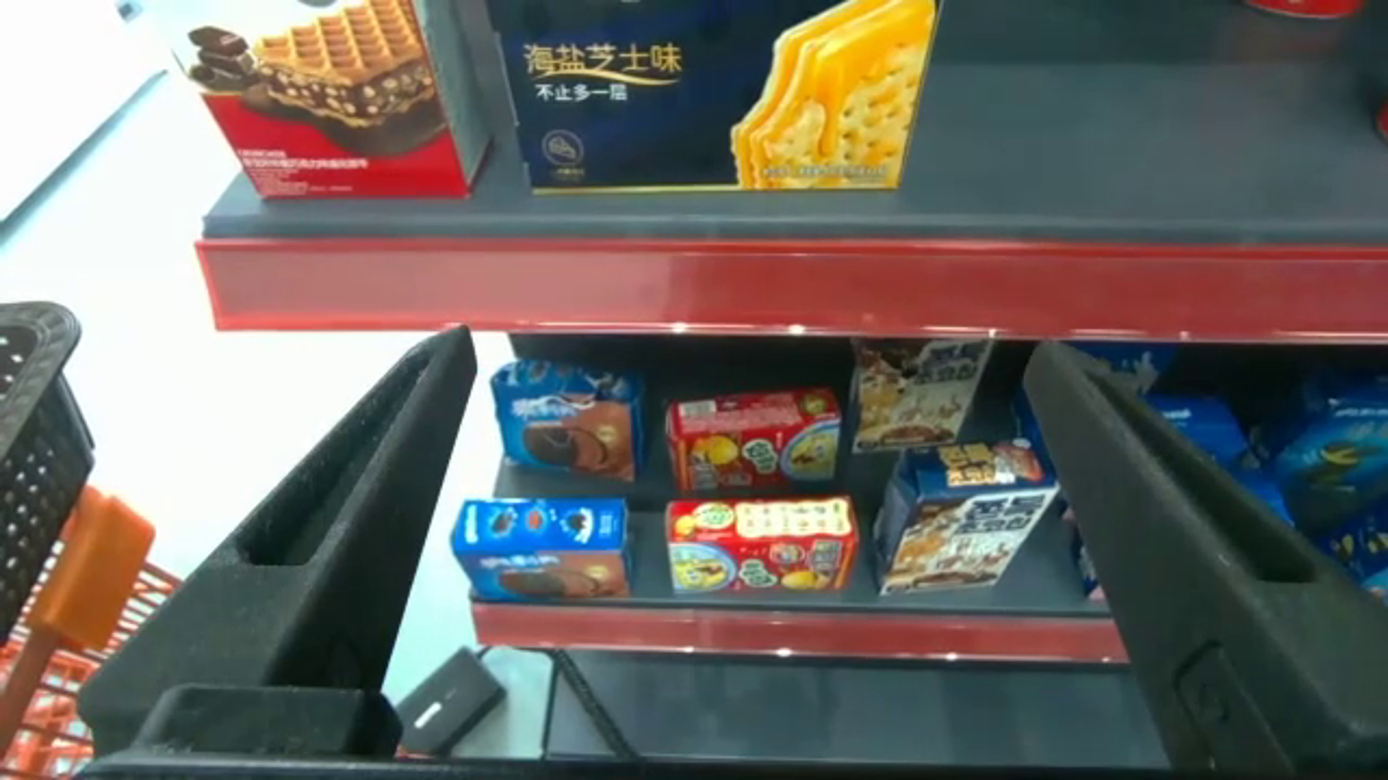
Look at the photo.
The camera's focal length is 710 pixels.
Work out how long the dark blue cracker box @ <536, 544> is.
About 125 mm
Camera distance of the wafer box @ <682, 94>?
About 258 mm
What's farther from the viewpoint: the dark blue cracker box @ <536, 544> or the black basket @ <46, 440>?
The dark blue cracker box
